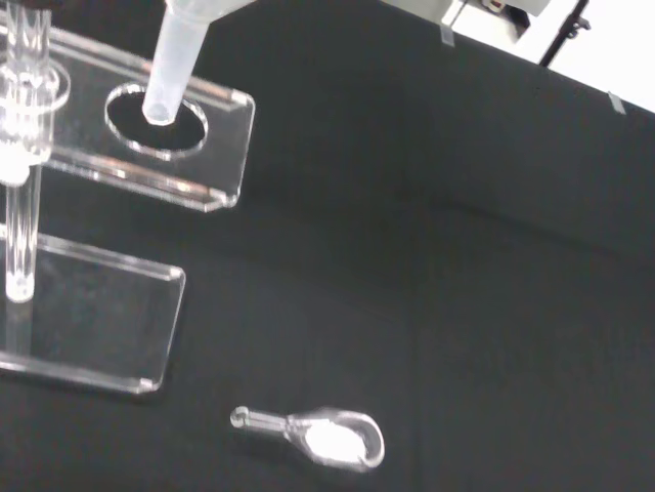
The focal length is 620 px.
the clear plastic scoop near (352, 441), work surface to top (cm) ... 2.3
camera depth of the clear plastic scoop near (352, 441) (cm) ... 42.9
